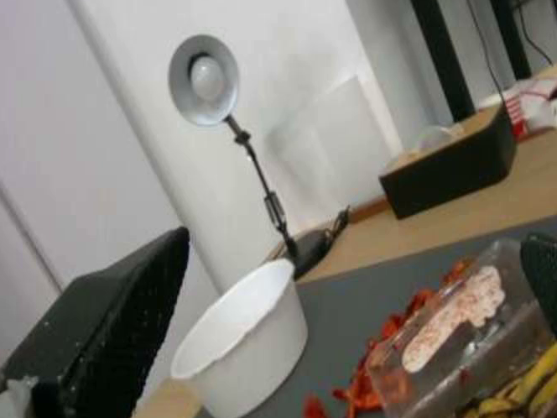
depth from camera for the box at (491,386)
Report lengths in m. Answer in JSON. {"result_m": 0.350}
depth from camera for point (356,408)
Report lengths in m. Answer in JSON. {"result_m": 0.457}
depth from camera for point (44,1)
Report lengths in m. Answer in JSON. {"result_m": 1.389}
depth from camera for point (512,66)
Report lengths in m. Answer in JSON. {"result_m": 1.285}
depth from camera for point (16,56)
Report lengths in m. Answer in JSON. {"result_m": 1.314}
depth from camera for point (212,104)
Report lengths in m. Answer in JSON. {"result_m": 0.769}
